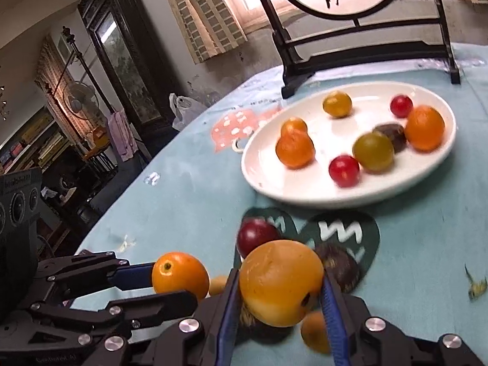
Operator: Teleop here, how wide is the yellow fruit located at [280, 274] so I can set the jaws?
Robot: 3.3 centimeters
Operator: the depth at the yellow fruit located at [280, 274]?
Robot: 10.4 centimeters
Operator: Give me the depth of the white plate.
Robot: 27.2 centimeters
